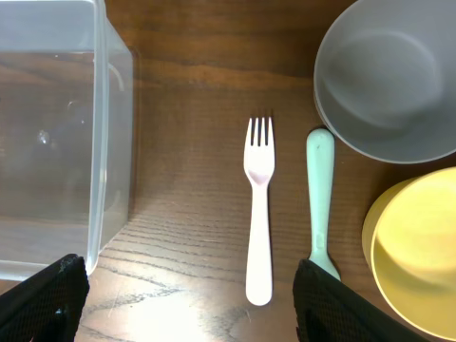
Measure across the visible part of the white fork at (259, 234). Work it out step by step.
True size ~ 16.1 cm
Edges: (259, 118), (259, 305)
Size in the image = 305 - 118 = 187 px
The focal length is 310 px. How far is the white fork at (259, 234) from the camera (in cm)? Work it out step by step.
Depth = focal length * true size / size in the image = 310 * 16.1 / 187 = 26.7 cm
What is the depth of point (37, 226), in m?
0.295
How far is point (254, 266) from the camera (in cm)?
26.5
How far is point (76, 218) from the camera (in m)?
0.290
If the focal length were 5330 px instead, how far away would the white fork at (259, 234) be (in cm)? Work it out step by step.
Depth = focal length * true size / size in the image = 5330 * 16.1 / 187 = 458.9 cm
